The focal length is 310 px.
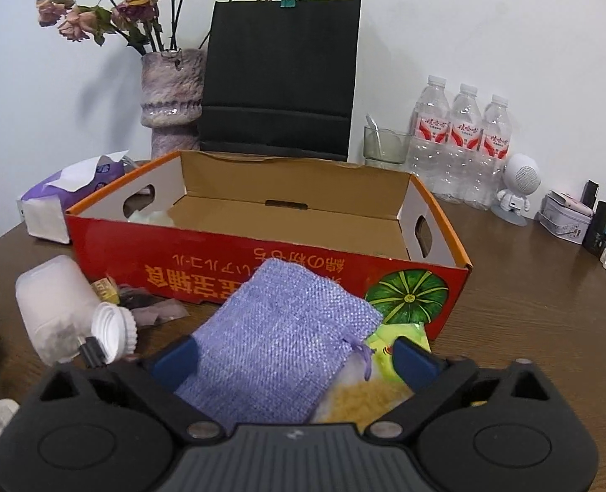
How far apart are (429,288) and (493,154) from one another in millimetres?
426

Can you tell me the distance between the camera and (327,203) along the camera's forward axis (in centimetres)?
42.1

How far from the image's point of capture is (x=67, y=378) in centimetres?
6.3

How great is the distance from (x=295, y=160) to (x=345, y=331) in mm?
297

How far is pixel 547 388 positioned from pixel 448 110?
1.758 ft

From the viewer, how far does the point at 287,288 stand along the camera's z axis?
0.168 m

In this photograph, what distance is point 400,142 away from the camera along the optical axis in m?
0.532

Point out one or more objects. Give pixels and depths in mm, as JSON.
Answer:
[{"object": "red-and-orange cardboard box", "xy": [295, 253], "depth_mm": 199}, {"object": "matte black paper bag", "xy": [280, 78], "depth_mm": 446}, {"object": "glossy green packet", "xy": [382, 341], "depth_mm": 198}, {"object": "lavender woven drawstring pouch", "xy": [286, 340], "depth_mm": 147}]

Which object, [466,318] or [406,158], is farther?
[406,158]

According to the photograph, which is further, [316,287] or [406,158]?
[406,158]

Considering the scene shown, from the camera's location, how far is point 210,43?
0.429 meters

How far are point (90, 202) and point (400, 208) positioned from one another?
0.373 meters

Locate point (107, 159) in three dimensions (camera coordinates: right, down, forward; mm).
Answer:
(-253, -117, 335)

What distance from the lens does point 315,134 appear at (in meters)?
0.473

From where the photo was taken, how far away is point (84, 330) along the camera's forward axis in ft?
0.567

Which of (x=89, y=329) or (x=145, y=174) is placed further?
(x=145, y=174)

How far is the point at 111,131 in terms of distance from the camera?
2.166ft

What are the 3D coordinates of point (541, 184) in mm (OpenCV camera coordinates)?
(518, -143, 517)
